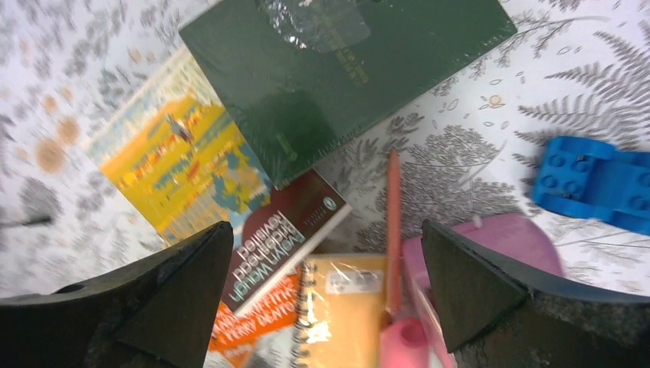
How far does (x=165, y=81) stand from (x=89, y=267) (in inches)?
9.92

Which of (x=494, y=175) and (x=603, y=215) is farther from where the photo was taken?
(x=494, y=175)

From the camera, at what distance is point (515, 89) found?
0.856 ft

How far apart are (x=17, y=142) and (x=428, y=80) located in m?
0.463

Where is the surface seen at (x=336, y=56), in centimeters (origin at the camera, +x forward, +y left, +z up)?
(25.1, -0.6, 10.0)

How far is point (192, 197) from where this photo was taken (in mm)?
272

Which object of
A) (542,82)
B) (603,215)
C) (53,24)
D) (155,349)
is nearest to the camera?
(155,349)

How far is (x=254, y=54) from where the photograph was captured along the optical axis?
10.03 inches

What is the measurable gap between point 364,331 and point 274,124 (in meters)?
0.194

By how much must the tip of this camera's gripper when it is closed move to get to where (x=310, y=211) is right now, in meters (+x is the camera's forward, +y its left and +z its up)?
(0.116, 0.014, 0.000)

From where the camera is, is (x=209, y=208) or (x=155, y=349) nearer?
(x=155, y=349)

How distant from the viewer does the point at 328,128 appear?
0.830 ft

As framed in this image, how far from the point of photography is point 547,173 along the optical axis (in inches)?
9.68

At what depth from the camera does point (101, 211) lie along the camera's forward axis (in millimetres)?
368

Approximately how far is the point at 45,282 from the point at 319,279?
36.1 centimetres

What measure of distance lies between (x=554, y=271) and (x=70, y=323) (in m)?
0.243

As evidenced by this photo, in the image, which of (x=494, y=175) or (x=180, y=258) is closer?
(x=180, y=258)

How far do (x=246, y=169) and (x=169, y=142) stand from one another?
0.226ft

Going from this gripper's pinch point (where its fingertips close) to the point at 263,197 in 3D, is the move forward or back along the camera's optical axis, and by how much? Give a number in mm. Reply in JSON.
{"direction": "forward", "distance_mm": 119}

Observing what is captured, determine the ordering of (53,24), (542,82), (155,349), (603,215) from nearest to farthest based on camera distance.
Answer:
(155,349), (603,215), (542,82), (53,24)

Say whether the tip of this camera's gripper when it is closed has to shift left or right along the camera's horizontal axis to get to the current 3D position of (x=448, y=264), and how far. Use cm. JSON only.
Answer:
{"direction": "right", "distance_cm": 4.3}

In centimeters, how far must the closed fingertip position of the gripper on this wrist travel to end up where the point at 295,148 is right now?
11.8

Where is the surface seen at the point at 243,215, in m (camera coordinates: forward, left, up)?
(0.269, 0.069, -0.023)

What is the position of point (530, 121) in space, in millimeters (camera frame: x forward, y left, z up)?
(261, -160, 53)

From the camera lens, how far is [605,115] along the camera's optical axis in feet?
0.816

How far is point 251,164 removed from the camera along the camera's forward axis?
0.270 meters

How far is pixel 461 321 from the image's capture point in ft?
0.345
